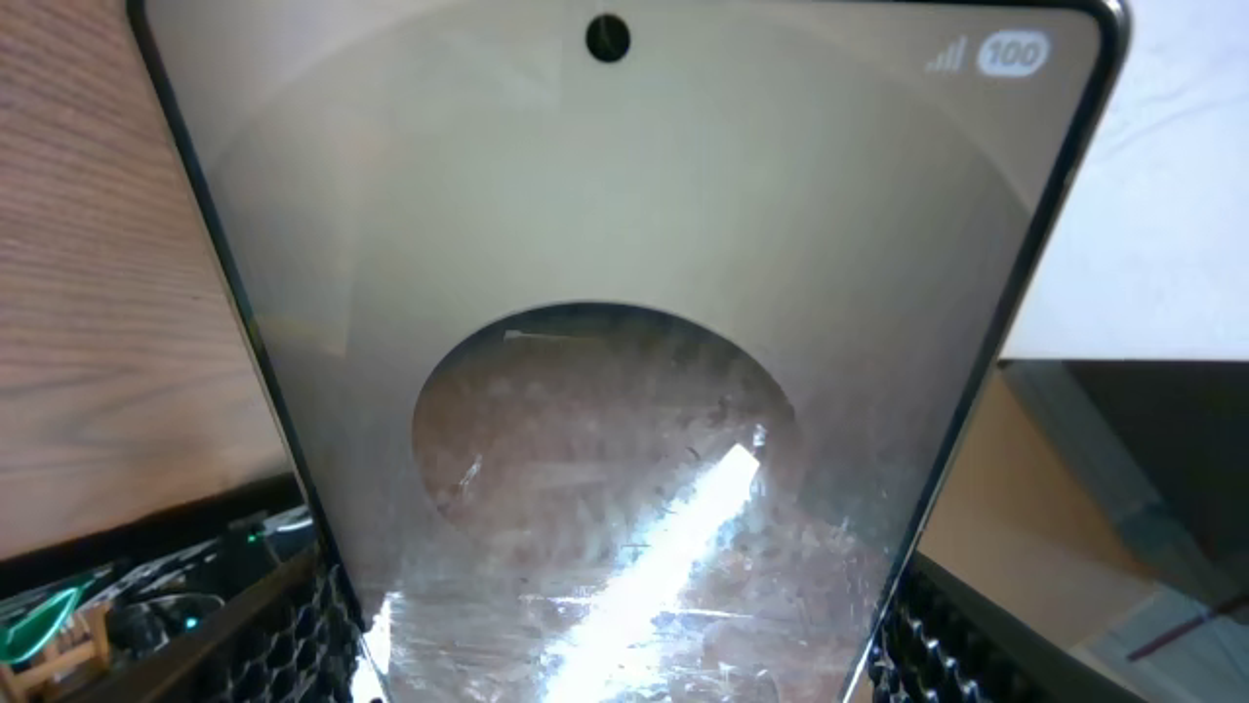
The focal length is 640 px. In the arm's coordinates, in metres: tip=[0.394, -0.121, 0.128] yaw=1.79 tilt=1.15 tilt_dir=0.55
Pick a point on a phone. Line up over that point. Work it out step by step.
Phone: at (627, 235)
Spot straight below the gripper: (623, 576)
Offset right in the picture: about 0.026 m
Offset up in the picture: about 0.036 m
Picture right, in the arm's axes = (cos(yaw), sin(yaw)) = (cos(1.79), sin(1.79)) = (-0.217, 0.976)
Picture up, in the arm's axes = (-sin(yaw), cos(yaw)) = (-0.976, -0.217)
Move = offset right * picture right + offset up * picture up = 0.026 * (-0.217, 0.976) + 0.036 * (-0.976, -0.217) = (-0.041, 0.018) m
New position = tip + move = (0.394, -0.121) + (-0.041, 0.018) = (0.353, -0.103) m
Length of the move = sqrt((-0.041)^2 + 0.018^2) = 0.045 m
Lined up to begin with (within 0.02 m)? 0.045 >= 0.02, so no
